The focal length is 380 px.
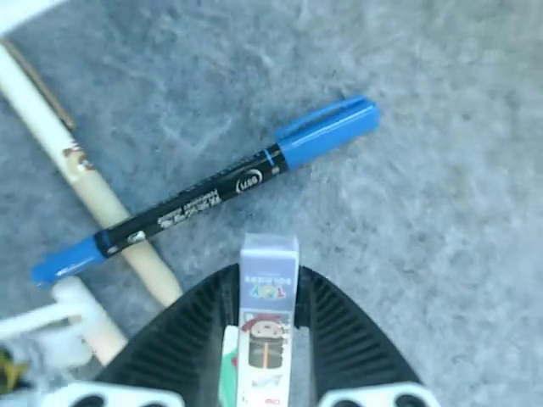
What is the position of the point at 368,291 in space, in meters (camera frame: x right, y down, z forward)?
(0.037, 0.037, 0.164)

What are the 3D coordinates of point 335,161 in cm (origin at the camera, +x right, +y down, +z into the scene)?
(2.3, -1.8, 15.8)

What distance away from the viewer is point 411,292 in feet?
0.538

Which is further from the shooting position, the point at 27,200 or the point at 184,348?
the point at 27,200

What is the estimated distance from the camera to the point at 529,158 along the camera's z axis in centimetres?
16.0

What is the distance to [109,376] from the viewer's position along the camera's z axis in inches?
3.08

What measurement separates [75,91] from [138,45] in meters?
0.031

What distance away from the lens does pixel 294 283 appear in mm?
113

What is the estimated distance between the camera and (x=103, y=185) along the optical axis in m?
0.151

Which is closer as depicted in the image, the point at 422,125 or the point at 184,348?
the point at 184,348

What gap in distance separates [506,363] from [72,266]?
186 mm

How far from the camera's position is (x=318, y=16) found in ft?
0.501

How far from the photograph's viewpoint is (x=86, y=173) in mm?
149

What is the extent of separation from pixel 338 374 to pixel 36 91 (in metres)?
0.147

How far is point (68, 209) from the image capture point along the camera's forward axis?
0.158 meters

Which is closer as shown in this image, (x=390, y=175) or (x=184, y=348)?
(x=184, y=348)

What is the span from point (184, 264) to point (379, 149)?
0.095 metres
